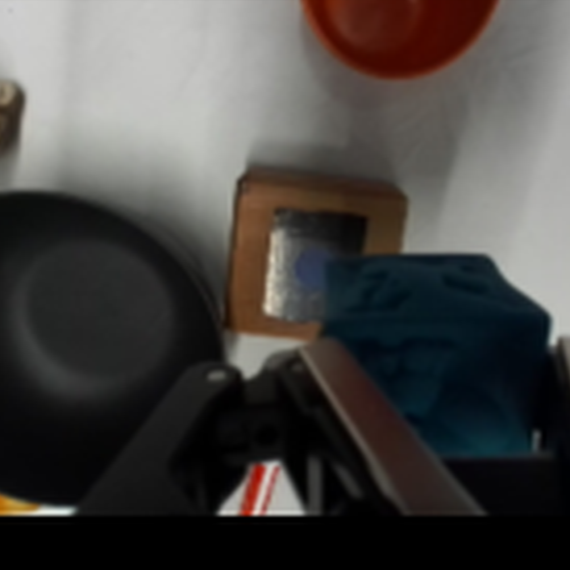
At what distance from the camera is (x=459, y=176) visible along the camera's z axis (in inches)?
11.10

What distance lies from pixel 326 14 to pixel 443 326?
0.200 m

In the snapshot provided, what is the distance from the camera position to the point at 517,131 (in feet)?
0.894

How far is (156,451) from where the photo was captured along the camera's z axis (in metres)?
0.091

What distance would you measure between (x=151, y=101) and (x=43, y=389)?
19.1cm

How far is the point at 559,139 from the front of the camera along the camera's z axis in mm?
273

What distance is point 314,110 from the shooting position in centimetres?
27.5

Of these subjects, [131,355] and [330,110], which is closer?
[330,110]

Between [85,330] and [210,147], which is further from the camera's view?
[85,330]

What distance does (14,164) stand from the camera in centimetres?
29.3

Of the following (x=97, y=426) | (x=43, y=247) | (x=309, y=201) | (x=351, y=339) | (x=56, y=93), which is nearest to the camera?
(x=351, y=339)

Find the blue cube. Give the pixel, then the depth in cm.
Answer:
(434, 351), 12.3 cm

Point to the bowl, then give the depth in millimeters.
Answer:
(39, 339), 325 millimeters

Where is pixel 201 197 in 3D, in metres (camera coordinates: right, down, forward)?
(-0.048, -0.051, 0.294)

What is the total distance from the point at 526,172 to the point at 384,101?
9.2 cm

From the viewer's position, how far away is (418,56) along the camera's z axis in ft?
0.726

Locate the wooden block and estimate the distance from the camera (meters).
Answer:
(318, 247), 0.262 meters

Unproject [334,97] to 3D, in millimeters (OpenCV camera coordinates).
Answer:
(28, -104, 273)

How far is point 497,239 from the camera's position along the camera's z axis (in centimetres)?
29.2

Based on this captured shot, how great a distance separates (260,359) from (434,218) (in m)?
0.140
